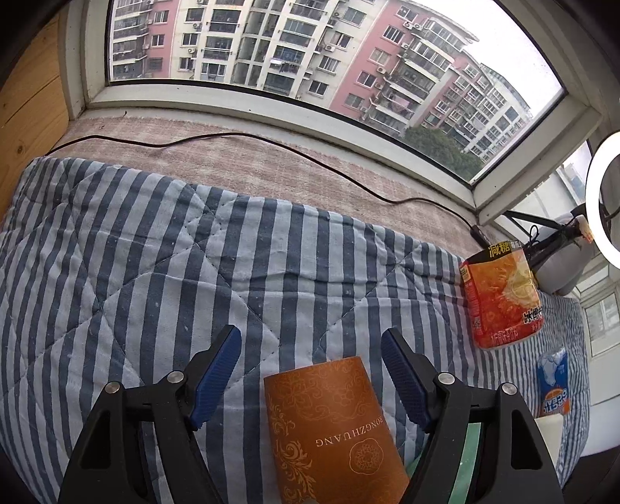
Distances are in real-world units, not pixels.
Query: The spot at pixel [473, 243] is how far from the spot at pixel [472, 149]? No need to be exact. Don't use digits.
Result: Fifteen centimetres
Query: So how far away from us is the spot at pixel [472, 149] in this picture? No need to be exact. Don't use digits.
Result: Twenty-eight centimetres
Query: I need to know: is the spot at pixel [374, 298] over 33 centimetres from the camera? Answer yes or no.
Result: No
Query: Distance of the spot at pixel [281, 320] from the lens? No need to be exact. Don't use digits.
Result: Fifteen centimetres
